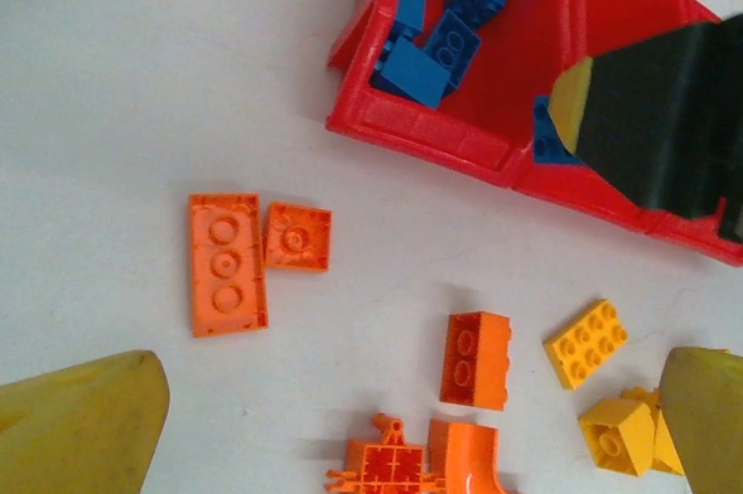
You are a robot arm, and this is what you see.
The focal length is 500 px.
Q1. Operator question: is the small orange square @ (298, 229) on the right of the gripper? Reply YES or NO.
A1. NO

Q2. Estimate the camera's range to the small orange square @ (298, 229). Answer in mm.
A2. ~250 mm

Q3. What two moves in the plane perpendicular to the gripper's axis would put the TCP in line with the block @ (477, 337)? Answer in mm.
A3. right 36 mm, down 112 mm

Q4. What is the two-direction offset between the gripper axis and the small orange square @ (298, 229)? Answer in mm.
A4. left 56 mm, down 54 mm

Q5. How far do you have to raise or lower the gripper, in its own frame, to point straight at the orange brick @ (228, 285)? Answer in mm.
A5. down 64 mm

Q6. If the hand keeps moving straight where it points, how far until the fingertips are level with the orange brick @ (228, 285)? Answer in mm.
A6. ~114 mm

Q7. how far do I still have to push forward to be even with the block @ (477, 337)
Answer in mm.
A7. ~134 mm

